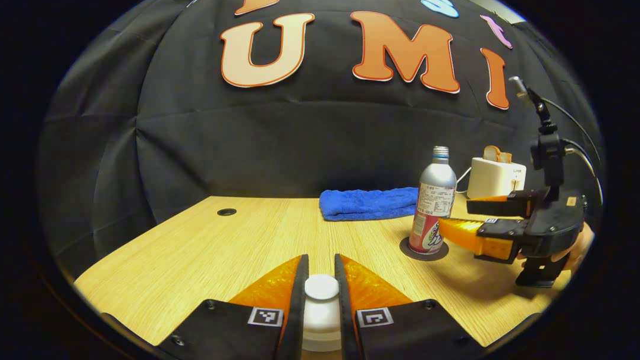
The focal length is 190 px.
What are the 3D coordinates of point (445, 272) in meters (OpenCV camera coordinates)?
(0.192, 0.161, 0.210)

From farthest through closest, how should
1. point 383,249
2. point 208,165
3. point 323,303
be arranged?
point 208,165, point 383,249, point 323,303

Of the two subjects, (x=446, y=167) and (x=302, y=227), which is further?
(x=302, y=227)

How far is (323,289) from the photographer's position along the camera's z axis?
98mm

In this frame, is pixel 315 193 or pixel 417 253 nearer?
pixel 417 253

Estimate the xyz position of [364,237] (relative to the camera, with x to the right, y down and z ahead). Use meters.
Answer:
(0.091, 0.132, 0.364)

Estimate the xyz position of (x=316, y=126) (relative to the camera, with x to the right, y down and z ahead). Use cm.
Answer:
(-0.9, -17.5, 52.7)

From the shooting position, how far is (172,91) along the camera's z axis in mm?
438

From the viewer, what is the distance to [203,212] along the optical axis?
0.483 meters

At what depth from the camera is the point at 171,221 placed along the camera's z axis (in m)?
0.391

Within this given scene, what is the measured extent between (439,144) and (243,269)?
61.8cm

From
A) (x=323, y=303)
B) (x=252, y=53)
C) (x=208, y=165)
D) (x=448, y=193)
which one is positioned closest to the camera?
(x=323, y=303)

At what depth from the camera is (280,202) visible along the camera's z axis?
0.591 m

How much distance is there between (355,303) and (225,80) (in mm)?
659

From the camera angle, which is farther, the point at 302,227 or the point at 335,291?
the point at 302,227

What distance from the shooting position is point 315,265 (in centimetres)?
27.8

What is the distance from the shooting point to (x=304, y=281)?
4.20 inches

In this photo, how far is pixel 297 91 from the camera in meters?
0.489

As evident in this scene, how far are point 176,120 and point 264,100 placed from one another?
0.325m

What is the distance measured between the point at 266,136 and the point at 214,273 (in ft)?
1.469

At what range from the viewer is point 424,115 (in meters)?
0.473

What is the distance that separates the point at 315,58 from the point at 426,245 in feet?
1.906

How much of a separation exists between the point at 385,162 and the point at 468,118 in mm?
342
